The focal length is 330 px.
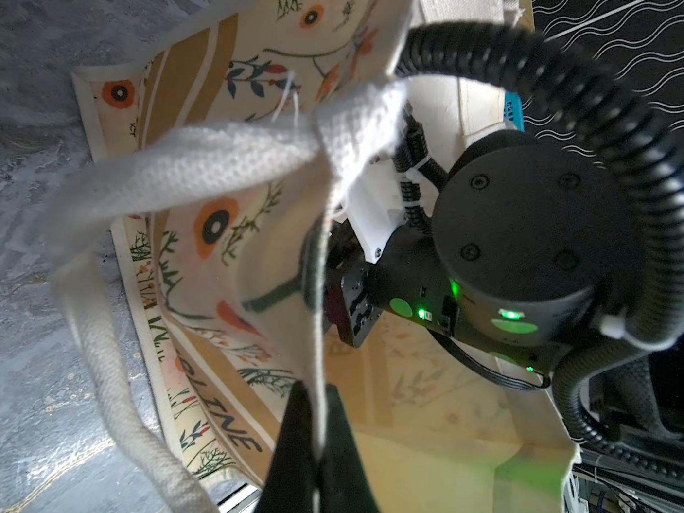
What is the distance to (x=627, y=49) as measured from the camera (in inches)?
25.21

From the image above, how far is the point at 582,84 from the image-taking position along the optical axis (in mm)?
66

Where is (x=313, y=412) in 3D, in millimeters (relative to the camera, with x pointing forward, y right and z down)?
(75, -7, 33)

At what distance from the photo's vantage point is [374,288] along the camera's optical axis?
207 mm

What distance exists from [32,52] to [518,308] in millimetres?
380

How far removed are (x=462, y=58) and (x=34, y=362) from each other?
322 millimetres

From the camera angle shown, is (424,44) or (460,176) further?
(460,176)

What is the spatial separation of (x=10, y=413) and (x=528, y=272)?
1.085 ft

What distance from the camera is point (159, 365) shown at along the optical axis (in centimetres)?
28.6

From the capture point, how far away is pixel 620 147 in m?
0.069

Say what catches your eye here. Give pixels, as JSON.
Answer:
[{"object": "cream flower-print grocery bag", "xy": [219, 117]}]

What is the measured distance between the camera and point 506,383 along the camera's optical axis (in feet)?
0.659

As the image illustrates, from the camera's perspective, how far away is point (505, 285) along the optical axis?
0.107 meters

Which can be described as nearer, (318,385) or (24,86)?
(318,385)

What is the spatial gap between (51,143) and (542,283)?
1.132 feet

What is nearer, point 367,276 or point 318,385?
point 318,385

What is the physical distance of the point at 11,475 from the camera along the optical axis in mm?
220

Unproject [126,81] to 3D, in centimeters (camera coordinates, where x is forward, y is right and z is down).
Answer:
(28.6, -20.0, -15.1)
